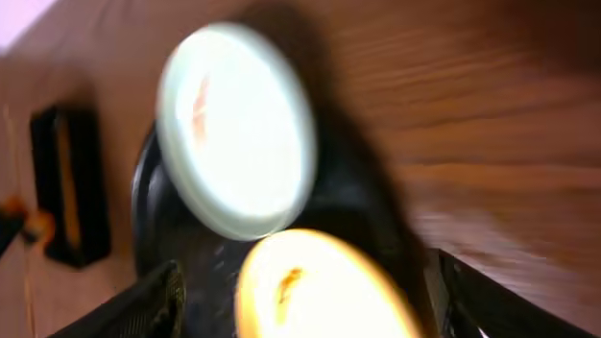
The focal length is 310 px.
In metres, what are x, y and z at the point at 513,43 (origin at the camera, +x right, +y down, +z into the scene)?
(0.122, -0.072, 0.177)

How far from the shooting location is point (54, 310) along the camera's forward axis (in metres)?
0.685

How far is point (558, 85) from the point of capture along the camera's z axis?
168 millimetres

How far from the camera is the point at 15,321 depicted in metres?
0.806

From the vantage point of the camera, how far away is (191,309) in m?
0.372

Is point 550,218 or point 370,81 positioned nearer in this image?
point 550,218

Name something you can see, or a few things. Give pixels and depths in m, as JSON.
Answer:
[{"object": "yellow plate", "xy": [320, 285], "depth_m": 0.259}, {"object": "tray", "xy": [348, 200], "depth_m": 0.242}, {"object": "mint plate", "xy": [238, 132], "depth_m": 0.282}]

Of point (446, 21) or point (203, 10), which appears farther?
point (203, 10)

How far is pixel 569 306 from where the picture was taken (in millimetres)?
173

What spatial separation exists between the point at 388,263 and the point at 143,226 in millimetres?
328

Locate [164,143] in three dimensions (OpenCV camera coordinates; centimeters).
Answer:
(-14.1, -2.6, 32.0)

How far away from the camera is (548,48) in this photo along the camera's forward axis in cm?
16.9

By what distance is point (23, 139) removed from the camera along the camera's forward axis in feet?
2.346

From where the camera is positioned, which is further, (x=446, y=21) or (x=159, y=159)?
(x=159, y=159)

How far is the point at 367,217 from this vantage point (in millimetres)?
235

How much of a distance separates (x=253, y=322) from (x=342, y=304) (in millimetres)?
101

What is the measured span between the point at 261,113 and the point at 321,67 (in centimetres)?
6.1

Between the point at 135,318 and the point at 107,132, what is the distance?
19.22 inches
